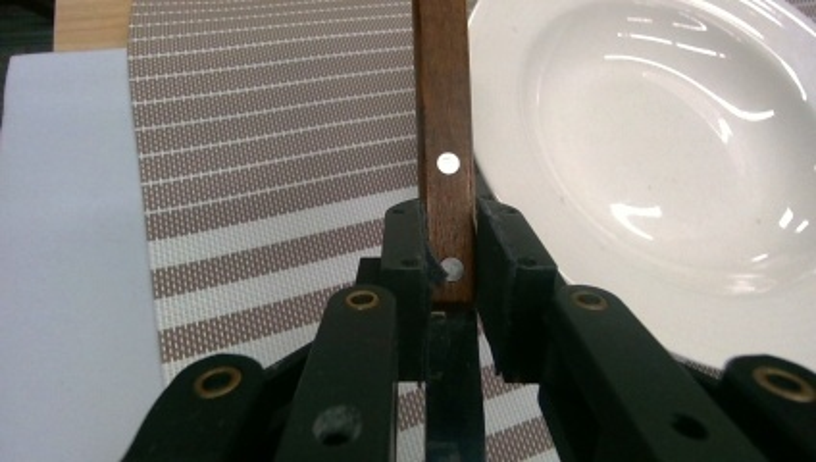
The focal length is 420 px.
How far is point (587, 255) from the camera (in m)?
0.15
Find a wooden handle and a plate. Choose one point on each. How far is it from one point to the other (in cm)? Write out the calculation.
Wooden handle: at (449, 108), depth ≈ 10.8 cm
Plate: at (643, 110), depth ≈ 21.0 cm
Offset across the image ≈ 11.2 cm
Depth offset = 21.0 - 10.8 = 10.2 cm
Straight-line distance = √(offset across the image² + depth offset²) = √(11.2² + 10.2²) = 15.1 cm
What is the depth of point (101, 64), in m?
0.18
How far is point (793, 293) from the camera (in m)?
0.16
